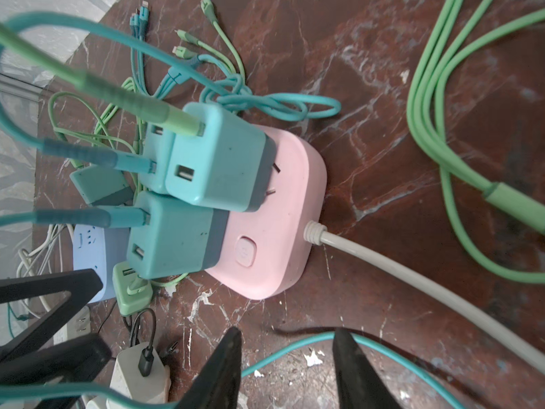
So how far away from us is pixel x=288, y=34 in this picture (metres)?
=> ~0.169 m
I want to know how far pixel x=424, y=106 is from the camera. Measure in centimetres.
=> ~11.2 cm
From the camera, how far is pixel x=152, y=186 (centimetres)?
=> ~11.9 cm
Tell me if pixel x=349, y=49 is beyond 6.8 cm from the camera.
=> Yes
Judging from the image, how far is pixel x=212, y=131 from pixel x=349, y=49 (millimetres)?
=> ~106 mm
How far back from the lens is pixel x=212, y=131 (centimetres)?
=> ~9.5 cm
